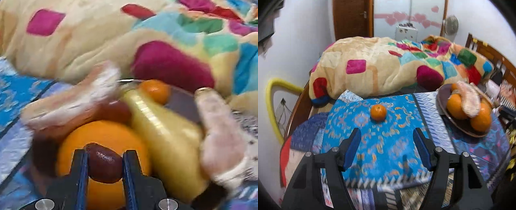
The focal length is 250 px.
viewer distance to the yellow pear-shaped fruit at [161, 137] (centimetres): 18.0
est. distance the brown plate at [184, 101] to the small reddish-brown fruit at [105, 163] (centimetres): 18.8
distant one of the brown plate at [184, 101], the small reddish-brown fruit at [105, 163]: brown plate
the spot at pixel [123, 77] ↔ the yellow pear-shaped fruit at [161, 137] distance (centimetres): 28.6
